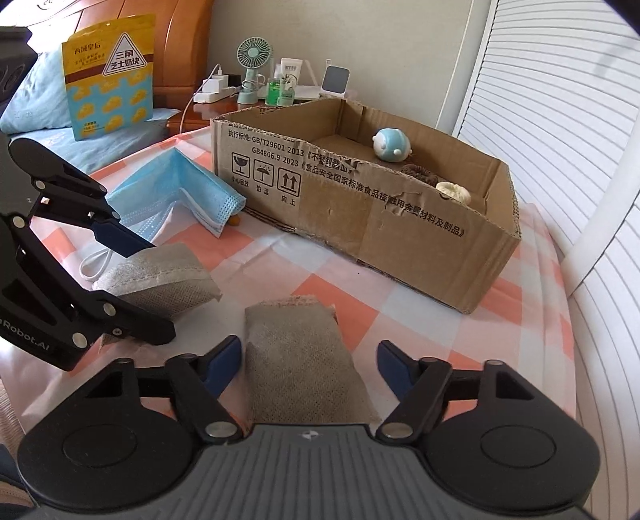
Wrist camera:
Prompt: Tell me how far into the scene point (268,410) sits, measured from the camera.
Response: approximately 0.11 m

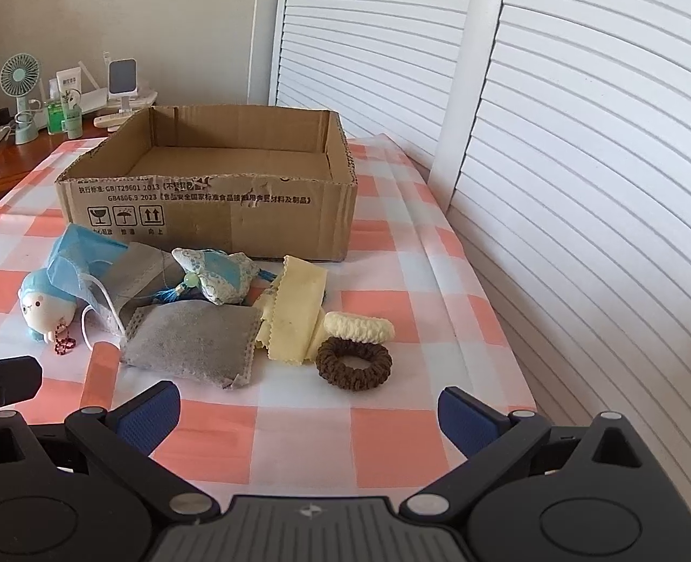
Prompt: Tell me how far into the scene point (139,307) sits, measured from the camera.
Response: approximately 0.26 m

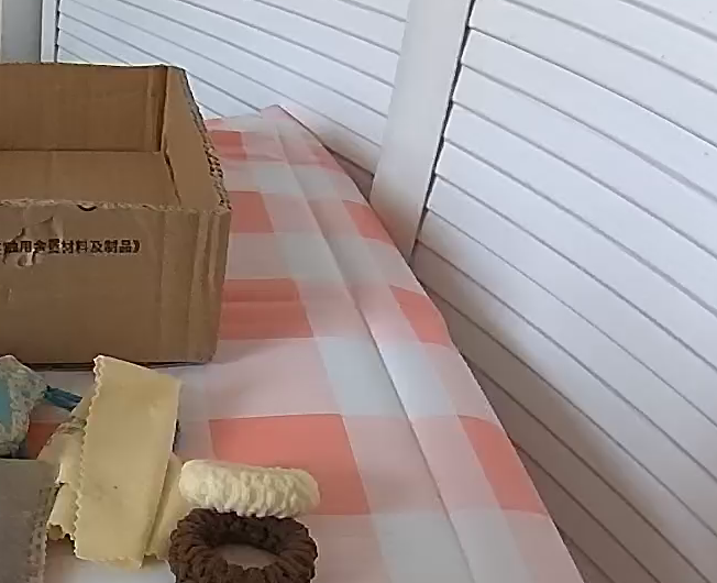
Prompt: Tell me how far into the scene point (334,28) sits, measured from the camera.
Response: approximately 0.64 m

